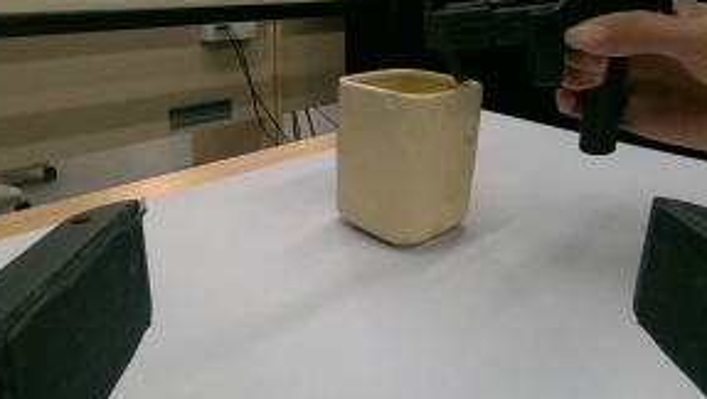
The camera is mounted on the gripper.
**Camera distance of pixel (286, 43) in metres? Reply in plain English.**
Somewhere near 1.68 meters.

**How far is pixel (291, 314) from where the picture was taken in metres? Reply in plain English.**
Roughly 0.30 meters.

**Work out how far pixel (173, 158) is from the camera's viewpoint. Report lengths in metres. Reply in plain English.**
Looks like 2.22 meters.

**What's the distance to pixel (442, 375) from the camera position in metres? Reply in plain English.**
Roughly 0.26 meters.

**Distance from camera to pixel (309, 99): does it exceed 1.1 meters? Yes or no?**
Yes.

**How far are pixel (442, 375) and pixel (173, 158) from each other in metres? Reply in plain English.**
roughly 2.13 meters

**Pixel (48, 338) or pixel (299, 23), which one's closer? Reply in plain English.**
It's pixel (48, 338).

